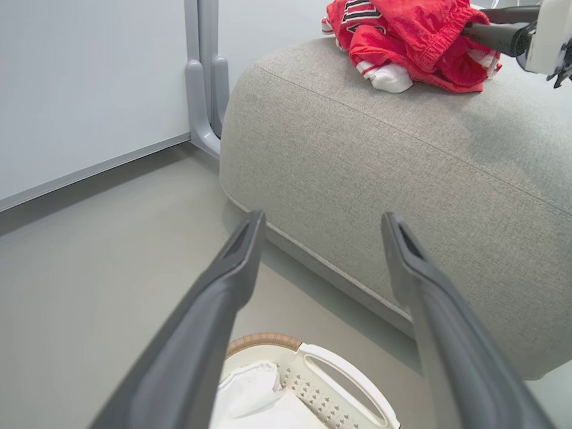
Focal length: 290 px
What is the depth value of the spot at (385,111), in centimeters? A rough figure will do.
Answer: 34 cm from the camera.
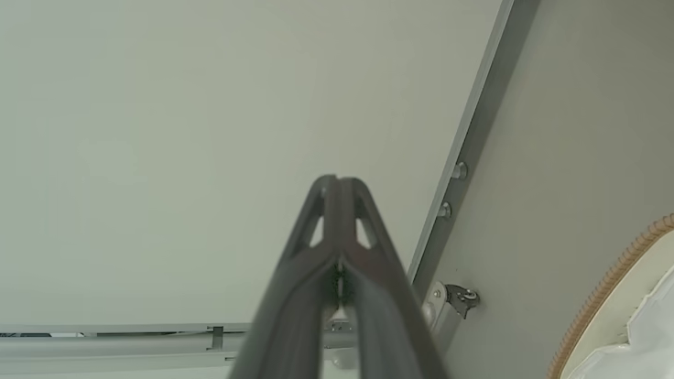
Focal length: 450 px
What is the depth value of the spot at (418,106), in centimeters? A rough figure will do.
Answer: 80 cm from the camera.
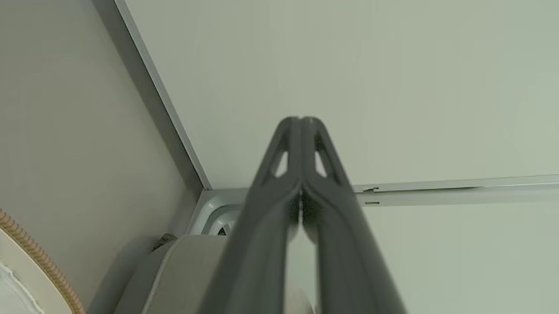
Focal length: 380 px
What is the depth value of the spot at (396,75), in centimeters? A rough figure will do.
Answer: 74 cm from the camera.
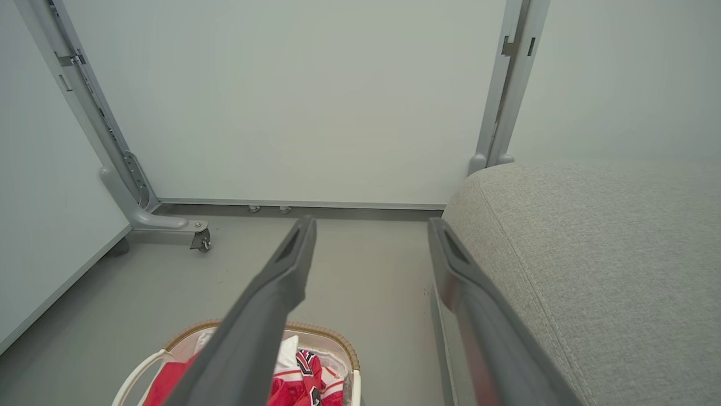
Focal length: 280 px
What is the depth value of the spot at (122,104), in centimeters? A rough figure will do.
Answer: 76 cm from the camera.
